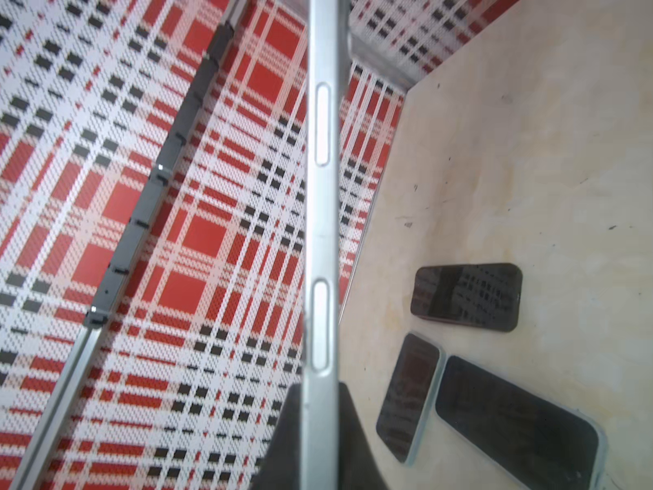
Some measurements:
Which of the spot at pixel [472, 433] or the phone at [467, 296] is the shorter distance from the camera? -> the spot at pixel [472, 433]
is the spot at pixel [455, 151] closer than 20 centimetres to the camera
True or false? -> false
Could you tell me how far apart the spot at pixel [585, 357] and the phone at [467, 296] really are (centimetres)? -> 12.1 centimetres
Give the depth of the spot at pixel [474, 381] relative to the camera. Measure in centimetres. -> 31.3 centimetres
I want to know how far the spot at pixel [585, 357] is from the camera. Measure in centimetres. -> 24.8 centimetres
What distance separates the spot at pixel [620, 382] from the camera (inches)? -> 8.9 inches
